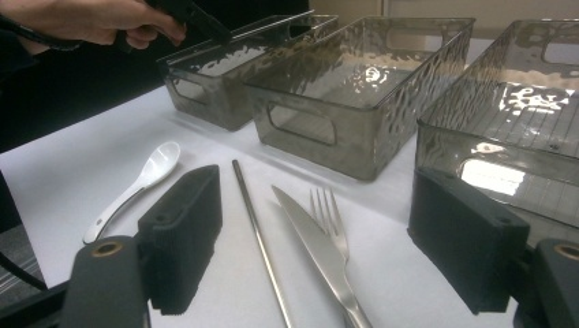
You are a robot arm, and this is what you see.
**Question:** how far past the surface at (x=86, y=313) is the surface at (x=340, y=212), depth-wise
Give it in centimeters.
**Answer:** 20.5 cm

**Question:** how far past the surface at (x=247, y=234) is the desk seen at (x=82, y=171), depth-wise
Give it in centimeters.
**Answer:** 12.0 cm

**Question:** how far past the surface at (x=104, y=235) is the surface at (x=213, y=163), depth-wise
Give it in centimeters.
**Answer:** 6.7 cm

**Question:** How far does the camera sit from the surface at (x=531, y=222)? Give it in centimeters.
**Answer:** 18.3 cm

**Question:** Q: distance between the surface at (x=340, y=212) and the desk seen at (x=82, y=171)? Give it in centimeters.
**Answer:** 32.5 cm

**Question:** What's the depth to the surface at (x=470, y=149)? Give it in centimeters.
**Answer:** 18.5 cm

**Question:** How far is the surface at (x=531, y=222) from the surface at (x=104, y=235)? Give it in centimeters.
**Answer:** 33.5 cm

